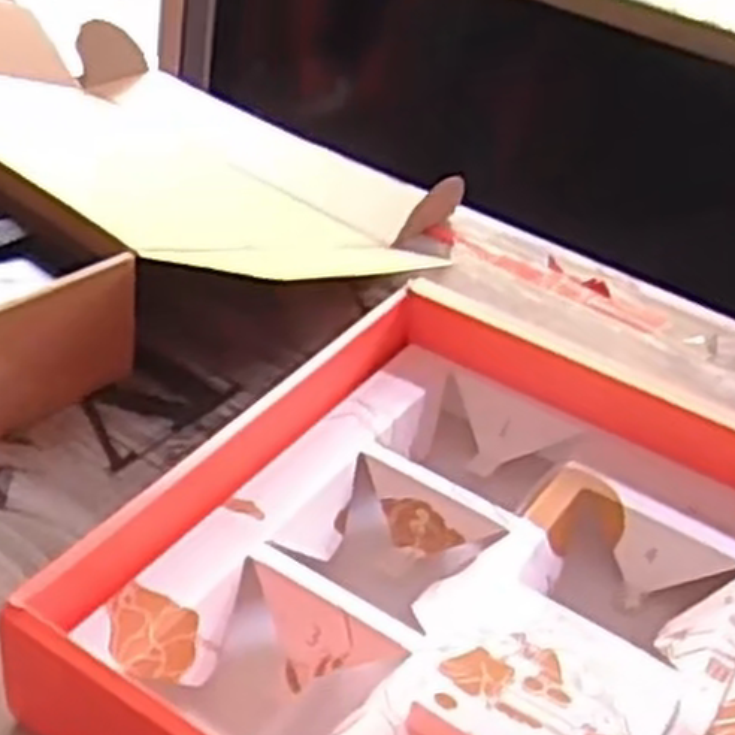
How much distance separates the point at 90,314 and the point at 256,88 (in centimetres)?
165.5

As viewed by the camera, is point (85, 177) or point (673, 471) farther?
point (85, 177)

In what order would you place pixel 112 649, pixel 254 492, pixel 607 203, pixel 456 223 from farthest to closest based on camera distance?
pixel 607 203 > pixel 456 223 > pixel 254 492 > pixel 112 649

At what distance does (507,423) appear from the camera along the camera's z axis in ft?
2.16

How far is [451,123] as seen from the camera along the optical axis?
2267 mm

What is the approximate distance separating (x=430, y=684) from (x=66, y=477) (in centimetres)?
24.5

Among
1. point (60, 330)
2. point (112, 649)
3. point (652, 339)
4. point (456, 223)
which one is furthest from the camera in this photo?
point (456, 223)

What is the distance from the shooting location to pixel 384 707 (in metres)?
0.47

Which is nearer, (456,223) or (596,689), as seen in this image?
(596,689)

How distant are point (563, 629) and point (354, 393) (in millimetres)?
195

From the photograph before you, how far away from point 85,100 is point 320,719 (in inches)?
26.55

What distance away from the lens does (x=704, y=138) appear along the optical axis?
1927 millimetres

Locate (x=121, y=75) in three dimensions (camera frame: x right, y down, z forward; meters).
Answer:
(-0.224, -0.265, 1.033)

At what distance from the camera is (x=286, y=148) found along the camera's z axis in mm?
1052

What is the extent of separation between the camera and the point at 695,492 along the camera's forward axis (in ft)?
2.00

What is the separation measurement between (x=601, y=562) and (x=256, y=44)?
169.9 centimetres

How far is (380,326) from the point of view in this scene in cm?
66.2

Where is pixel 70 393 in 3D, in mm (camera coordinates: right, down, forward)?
(-168, 15, 645)

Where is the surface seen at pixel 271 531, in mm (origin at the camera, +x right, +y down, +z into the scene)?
(-46, 77, 542)

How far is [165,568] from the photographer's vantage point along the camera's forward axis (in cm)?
50.9

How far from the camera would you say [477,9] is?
2.15 metres

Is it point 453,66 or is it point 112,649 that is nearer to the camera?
point 112,649

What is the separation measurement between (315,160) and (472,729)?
0.68 meters
